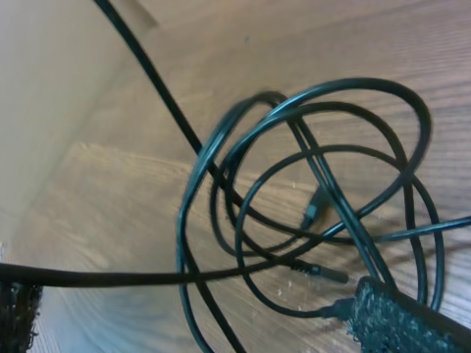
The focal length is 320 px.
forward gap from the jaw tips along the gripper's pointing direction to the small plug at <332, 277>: 10.6 centimetres.
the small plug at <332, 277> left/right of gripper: Right.
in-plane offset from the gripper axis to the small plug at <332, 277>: Right 9.4 centimetres, down 9.0 centimetres.
